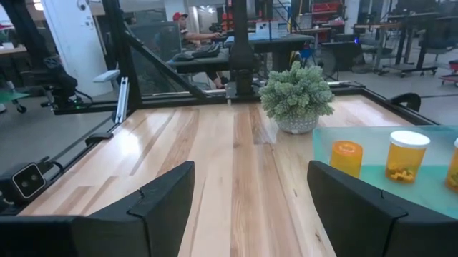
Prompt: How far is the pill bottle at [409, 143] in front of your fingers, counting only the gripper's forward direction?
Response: ~7.7 in

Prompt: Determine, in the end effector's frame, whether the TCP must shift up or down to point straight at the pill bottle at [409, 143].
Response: down

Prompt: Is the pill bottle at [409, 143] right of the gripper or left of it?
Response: right

